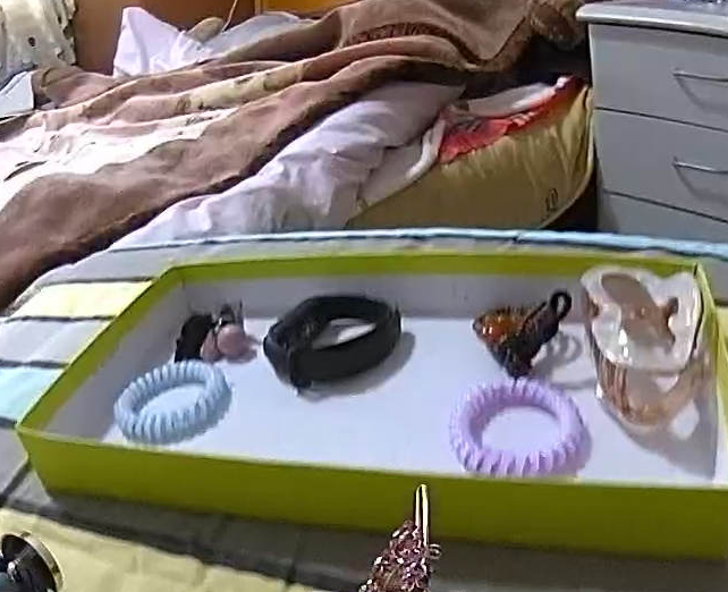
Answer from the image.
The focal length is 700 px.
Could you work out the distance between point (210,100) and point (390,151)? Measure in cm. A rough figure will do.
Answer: 50 centimetres
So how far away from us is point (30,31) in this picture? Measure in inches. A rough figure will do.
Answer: 97 inches
